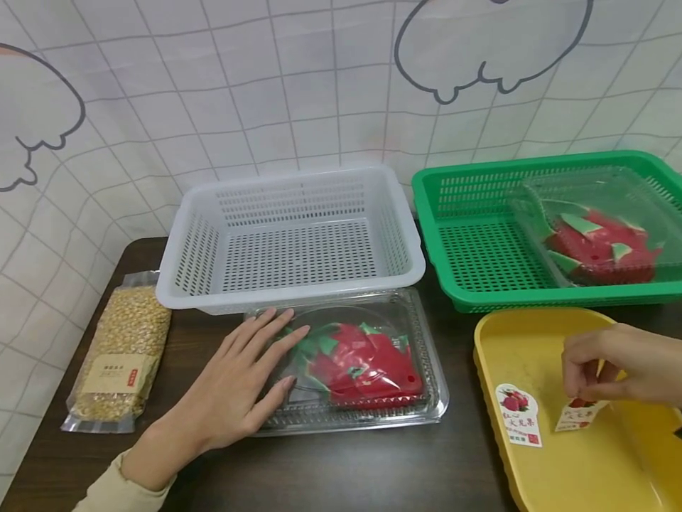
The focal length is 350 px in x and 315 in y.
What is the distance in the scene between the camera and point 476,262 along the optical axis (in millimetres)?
564

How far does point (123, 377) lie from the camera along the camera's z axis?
436 mm

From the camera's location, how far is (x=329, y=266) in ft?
1.90

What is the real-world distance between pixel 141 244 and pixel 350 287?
1.493 feet

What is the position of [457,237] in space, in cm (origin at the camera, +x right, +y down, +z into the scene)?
(19.1, -3.4, 60.1)

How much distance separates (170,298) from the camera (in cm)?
43.7

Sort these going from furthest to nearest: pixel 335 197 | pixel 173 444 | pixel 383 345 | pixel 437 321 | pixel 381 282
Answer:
1. pixel 335 197
2. pixel 437 321
3. pixel 381 282
4. pixel 383 345
5. pixel 173 444

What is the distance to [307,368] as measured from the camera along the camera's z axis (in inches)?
15.91

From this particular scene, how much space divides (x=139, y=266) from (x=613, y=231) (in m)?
0.73

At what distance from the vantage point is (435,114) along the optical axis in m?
0.49

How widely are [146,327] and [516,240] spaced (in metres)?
0.58

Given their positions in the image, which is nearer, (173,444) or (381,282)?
(173,444)

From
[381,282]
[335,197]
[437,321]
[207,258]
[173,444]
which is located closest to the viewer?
[173,444]

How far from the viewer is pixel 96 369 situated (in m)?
0.44

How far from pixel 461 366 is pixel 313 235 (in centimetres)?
32.8

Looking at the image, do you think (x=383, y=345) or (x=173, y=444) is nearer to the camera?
(x=173, y=444)

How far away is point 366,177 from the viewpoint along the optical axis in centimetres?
61.1

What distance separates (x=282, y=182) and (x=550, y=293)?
0.43m

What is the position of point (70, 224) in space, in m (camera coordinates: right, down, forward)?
(-0.396, -0.052, 0.489)

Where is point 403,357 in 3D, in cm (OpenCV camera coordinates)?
(6.6, 12.0, 38.3)

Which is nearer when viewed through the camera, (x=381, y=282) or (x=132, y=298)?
(x=381, y=282)

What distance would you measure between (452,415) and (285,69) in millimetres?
509

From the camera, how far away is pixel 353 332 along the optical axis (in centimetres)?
40.5
